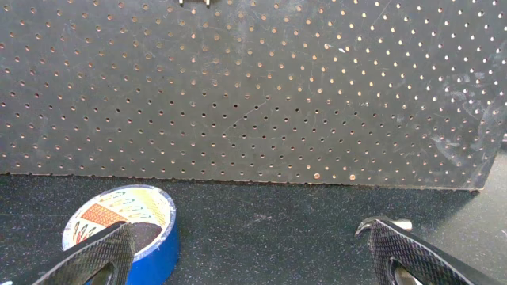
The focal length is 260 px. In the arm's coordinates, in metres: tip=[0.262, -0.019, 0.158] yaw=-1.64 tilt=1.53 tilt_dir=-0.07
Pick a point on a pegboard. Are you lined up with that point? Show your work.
Pegboard: pixel (253, 94)
Where the gripper would land if it went straight down: below the picture
Error right in the picture: about 0.000 m
Error up in the picture: about 0.231 m
Picture right, in the arm's axes = (cos(yaw), sin(yaw)) = (cos(-1.64), sin(-1.64)) = (-0.069, -0.998)
Picture up, in the arm's axes = (-sin(yaw), cos(yaw)) = (0.998, -0.069)
Move = error right * picture right + error up * picture up = 0.000 * (-0.069, -0.998) + 0.231 * (0.998, -0.069) = (0.231, -0.016) m
Target = tip + move = (0.262, -0.019) + (0.231, -0.016) = (0.493, -0.035) m
Distance to move = sqrt(0.231^2 + (-0.016)^2) = 0.232 m
Lined up (within 0.02 m)? 0.232 >= 0.02, so no
